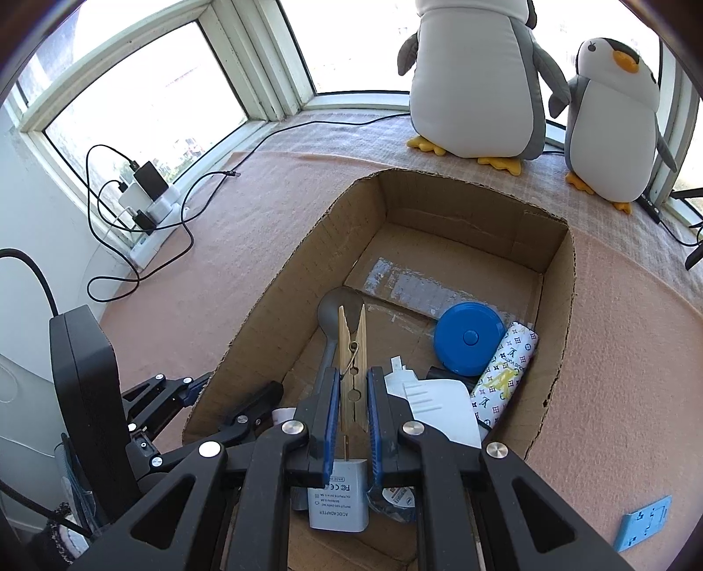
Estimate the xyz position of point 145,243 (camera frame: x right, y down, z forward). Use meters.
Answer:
(-0.337, -0.102, 0.338)

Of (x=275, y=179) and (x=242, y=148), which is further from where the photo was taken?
(x=242, y=148)

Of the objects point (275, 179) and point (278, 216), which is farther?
point (275, 179)

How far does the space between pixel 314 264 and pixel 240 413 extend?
0.12 meters

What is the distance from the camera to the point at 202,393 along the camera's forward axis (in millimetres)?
144

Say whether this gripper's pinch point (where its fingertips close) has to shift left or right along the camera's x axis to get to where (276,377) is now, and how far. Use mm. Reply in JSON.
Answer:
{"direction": "left", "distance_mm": 59}

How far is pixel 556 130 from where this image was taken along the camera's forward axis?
9.95 inches

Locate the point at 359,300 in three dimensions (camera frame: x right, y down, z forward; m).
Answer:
(0.005, -0.004, 0.214)

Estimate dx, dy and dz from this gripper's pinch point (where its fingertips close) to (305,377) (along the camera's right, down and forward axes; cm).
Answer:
(-3.7, 1.7, 6.9)

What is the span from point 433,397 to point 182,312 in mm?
283

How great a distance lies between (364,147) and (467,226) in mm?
224

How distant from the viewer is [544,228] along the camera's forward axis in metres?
0.15

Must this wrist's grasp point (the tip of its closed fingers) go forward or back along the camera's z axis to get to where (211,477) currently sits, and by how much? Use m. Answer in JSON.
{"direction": "back", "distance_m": 0.076}

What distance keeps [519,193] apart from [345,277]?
212mm

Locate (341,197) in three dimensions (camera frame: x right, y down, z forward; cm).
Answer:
(-0.9, -8.2, 19.4)

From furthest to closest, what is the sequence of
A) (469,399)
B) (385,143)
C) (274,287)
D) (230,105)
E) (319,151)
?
(230,105) > (319,151) > (385,143) > (274,287) > (469,399)

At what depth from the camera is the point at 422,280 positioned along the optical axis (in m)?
0.21

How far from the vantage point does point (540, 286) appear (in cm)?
17.8

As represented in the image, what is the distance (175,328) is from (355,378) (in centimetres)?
25.4

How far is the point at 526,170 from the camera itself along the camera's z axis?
0.25 m

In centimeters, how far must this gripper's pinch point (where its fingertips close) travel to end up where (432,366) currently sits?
7.3

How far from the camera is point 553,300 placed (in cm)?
14.1

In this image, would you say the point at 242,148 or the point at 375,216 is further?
the point at 242,148

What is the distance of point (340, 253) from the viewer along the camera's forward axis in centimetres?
21.3

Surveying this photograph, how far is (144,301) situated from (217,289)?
15.6 cm

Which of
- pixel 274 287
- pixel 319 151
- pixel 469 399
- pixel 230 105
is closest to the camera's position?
pixel 469 399

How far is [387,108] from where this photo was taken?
384mm
